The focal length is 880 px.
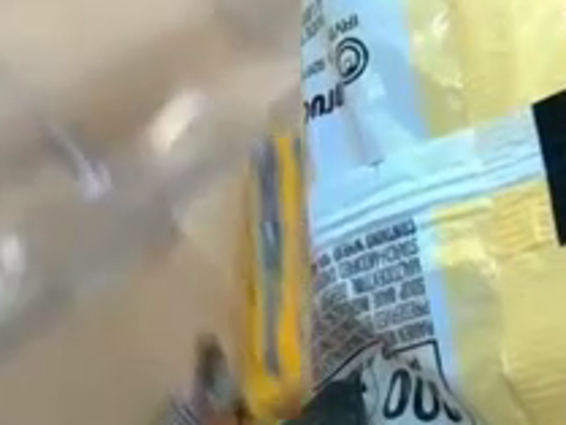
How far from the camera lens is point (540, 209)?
3.26 inches

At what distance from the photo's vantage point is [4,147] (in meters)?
0.290

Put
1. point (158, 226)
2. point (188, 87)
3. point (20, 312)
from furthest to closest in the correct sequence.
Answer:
point (188, 87) > point (158, 226) > point (20, 312)

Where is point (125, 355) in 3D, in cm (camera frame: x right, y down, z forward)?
(-4.8, 4.5, 27.8)

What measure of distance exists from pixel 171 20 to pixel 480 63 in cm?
28.8

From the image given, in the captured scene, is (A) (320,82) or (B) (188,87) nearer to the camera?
(A) (320,82)

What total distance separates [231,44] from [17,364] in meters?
0.175

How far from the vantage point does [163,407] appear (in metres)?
0.277

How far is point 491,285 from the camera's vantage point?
0.273 ft

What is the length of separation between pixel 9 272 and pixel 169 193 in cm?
6.9

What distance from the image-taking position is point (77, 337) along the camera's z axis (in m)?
0.272

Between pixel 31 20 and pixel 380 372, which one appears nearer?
pixel 380 372

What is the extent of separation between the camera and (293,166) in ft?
1.104

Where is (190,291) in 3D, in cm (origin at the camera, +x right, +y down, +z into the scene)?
(-3.0, 2.7, 30.5)

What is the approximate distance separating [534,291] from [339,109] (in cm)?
3.1

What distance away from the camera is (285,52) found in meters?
0.397

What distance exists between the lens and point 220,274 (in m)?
0.316

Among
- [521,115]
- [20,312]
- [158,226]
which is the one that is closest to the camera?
[521,115]

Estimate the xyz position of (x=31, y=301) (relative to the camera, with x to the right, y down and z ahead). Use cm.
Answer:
(-7.3, 2.7, 26.9)

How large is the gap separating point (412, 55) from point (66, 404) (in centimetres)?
19.6

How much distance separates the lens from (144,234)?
1.000ft

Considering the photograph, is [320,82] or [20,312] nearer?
[320,82]

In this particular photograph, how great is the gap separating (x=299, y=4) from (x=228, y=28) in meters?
0.052
